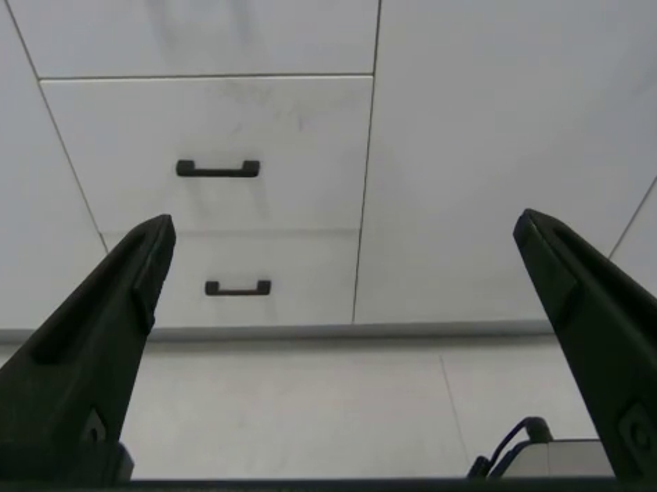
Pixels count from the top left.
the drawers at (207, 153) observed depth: 559 millimeters
